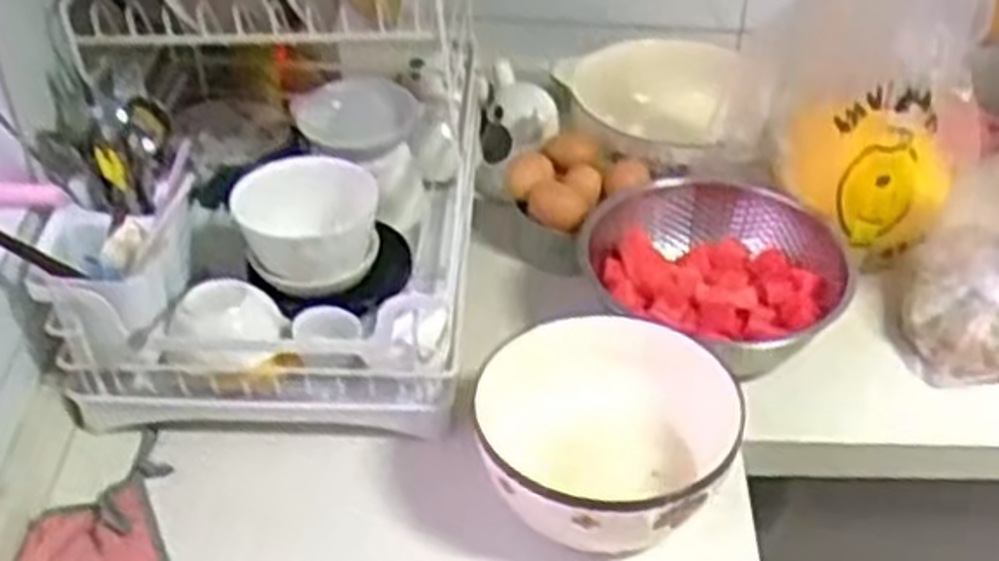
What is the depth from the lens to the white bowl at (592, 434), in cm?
90.0
